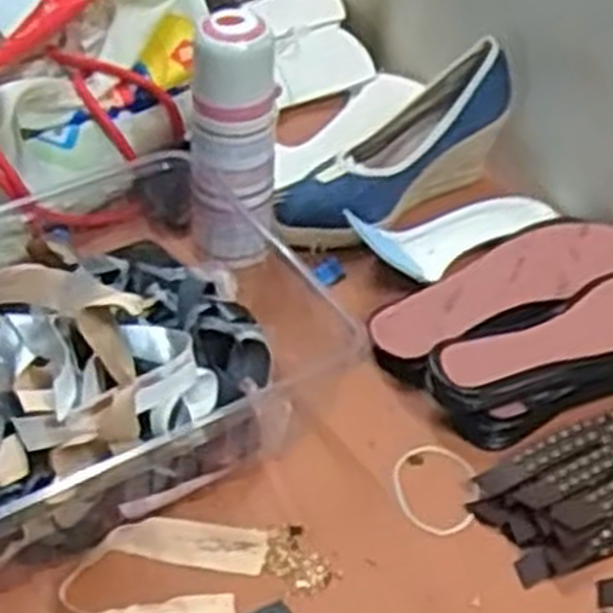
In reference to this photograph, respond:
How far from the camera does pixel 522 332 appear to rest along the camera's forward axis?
30.32 inches

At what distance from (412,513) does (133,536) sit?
0.189 meters

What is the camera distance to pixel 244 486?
2.345 feet

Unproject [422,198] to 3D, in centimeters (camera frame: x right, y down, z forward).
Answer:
(10.0, -9.3, 93.5)

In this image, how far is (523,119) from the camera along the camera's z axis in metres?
0.927

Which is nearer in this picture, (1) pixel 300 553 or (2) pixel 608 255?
(1) pixel 300 553

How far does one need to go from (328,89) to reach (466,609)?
0.548 meters

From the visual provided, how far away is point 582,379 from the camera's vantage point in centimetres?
76.7

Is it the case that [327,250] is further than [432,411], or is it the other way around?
[327,250]

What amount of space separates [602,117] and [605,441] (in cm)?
29.1

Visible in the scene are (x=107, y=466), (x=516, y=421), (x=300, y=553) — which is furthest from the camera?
(x=516, y=421)

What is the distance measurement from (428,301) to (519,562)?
220 millimetres

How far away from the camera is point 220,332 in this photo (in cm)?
71.9

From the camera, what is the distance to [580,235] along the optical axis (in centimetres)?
87.7

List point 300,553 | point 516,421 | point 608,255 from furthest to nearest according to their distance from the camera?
point 608,255, point 516,421, point 300,553

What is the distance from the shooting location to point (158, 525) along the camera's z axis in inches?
26.42

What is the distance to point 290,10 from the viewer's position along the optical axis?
107.6cm

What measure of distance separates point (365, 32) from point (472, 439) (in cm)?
50.5

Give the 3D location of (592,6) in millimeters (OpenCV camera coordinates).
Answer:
(217, -228, 840)

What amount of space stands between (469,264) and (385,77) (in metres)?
0.261

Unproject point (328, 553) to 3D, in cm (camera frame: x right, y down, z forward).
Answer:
(1.4, 16.1, 68.1)

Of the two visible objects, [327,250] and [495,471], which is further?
[327,250]

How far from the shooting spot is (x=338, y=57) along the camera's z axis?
1047 millimetres
